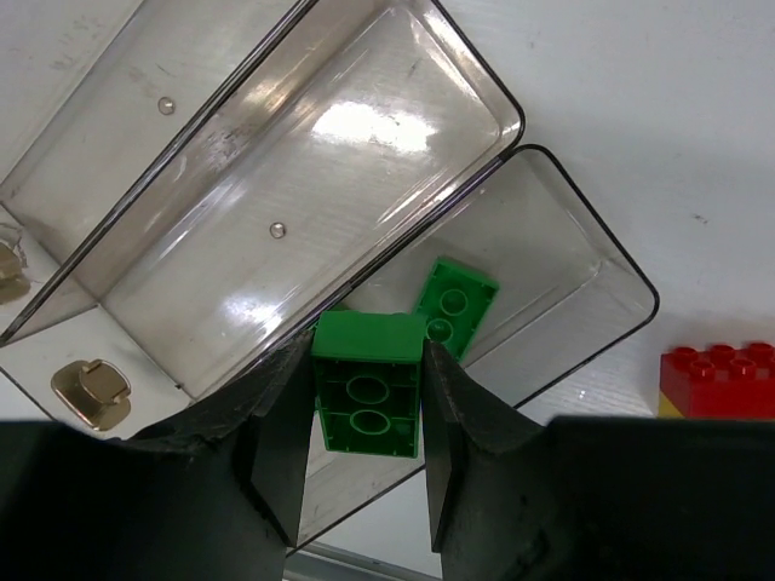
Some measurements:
Question: Camera's view: is rightward or leftward the way to push the green brick at (455,299) so it ends up touching the red lego at (724,381)?
Options: leftward | rightward
Answer: rightward

Question: If this image were shown on a transparent display and viewed from its front, is the red lego at (724,381) to the left or right of the green brick at (455,299)?
Options: right | left
Answer: right

